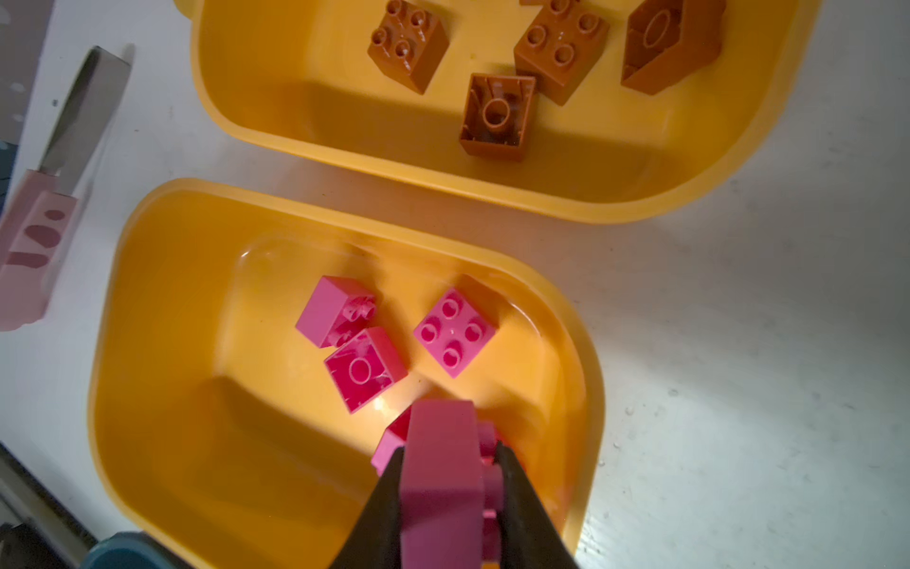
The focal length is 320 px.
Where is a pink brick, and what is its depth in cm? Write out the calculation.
Position in the image: (453, 333)
Opposite edges: (432, 310), (476, 355)
Size in pixels = sqrt((476 - 432)**2 + (355 - 310)**2) = 63 px
True size ~ 3.1 cm
Depth = focal length * true size / size in pixels = 320 * 3.1 / 63 = 15.7 cm
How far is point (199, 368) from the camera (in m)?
0.22
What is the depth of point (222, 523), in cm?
16.4
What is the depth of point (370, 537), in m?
0.06
